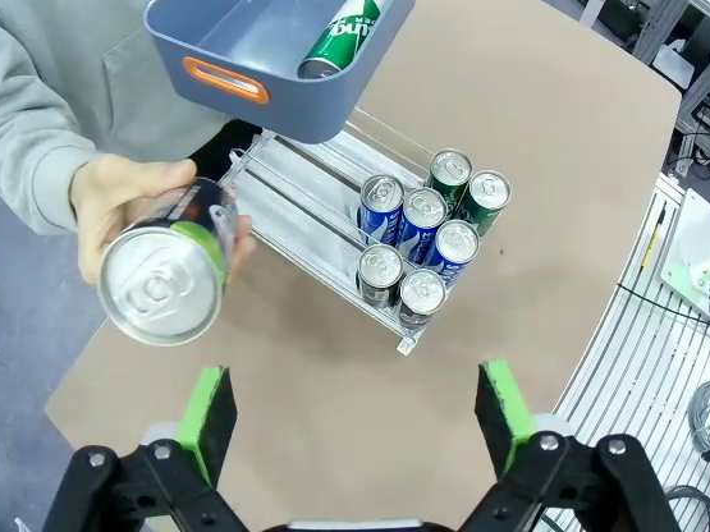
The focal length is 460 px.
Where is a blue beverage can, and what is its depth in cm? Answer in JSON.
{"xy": [424, 206], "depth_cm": 52.6}
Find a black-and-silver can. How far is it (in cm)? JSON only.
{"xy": [381, 262], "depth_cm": 51.9}
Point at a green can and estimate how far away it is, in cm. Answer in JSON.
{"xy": [486, 196], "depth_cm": 53.2}
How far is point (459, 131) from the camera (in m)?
0.729
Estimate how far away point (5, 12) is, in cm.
35.1
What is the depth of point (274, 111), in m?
0.382
